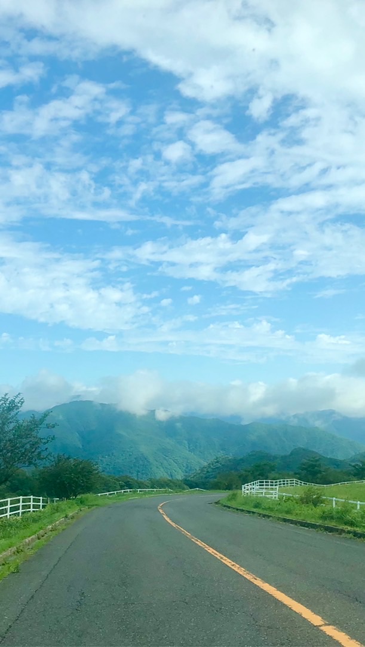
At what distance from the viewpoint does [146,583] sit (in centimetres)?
909

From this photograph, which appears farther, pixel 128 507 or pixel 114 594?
pixel 128 507

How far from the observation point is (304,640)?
5742 millimetres

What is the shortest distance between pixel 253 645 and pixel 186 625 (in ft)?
3.68

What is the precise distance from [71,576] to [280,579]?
12.4 feet

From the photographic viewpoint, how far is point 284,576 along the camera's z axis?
30.5ft

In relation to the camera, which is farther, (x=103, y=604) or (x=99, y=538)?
(x=99, y=538)

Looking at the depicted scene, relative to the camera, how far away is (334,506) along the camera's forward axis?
21938 mm

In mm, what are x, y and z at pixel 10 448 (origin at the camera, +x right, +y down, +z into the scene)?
(-13183, 9544, 43188)

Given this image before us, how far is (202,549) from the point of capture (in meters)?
13.4

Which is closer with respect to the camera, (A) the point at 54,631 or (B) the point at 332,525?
(A) the point at 54,631

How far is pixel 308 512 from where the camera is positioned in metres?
23.7

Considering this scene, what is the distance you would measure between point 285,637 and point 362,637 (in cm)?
79

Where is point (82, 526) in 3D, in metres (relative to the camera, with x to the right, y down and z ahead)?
(-4.08, 8.25, 22.92)

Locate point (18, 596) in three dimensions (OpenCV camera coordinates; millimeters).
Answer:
(-2471, 4116, 8508)

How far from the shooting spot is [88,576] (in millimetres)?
10086

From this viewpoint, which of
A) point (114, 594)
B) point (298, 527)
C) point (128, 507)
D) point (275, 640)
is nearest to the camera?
point (275, 640)

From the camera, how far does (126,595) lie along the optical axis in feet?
26.9

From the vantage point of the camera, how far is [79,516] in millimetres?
31547

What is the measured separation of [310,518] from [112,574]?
1377 cm

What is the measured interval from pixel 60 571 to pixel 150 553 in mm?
2641

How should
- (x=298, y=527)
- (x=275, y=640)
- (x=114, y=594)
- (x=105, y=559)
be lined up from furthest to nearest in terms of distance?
1. (x=298, y=527)
2. (x=105, y=559)
3. (x=114, y=594)
4. (x=275, y=640)

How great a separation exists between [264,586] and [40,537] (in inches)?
457
